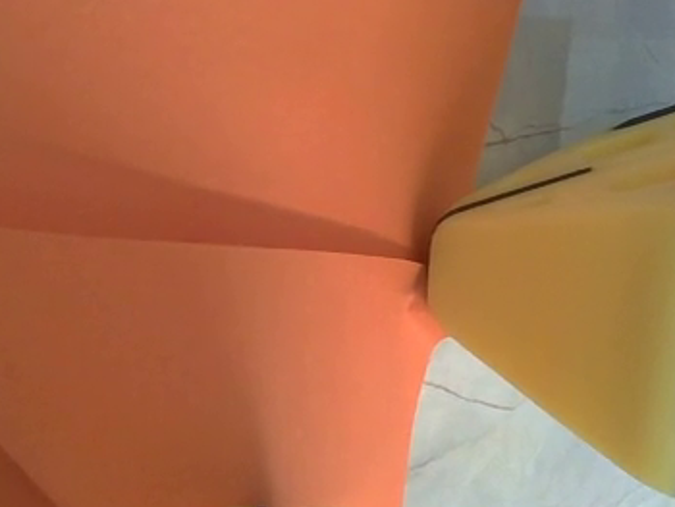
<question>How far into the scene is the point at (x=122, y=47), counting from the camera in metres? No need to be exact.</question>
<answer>The point at (x=122, y=47) appears at a camera distance of 0.07 metres.</answer>
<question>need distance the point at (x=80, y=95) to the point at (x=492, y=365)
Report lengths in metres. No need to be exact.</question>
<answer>The segment joining the point at (x=80, y=95) and the point at (x=492, y=365) has a length of 0.06 metres.</answer>
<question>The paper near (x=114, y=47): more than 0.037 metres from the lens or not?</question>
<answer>yes</answer>
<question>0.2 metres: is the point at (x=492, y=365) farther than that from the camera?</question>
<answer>no</answer>
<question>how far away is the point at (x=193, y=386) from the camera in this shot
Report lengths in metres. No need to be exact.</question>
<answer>The range from the camera to the point at (x=193, y=386) is 0.09 metres.</answer>
